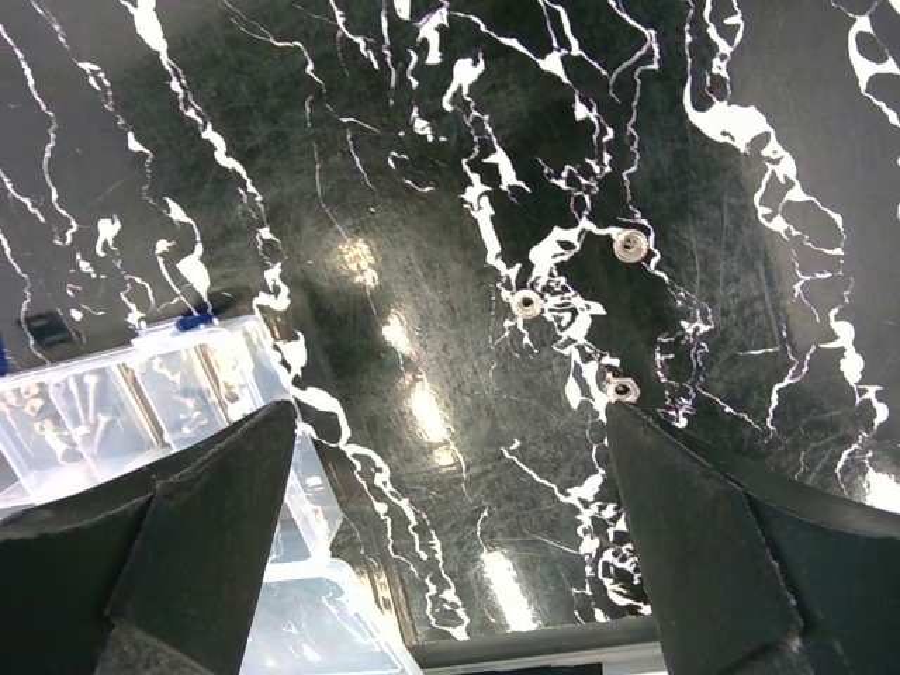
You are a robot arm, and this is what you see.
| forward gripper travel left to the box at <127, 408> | 9.0 cm |
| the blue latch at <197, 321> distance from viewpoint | 26.1 cm |
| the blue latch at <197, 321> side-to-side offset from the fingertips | left 12.1 cm |
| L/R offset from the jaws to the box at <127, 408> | left 18.3 cm |
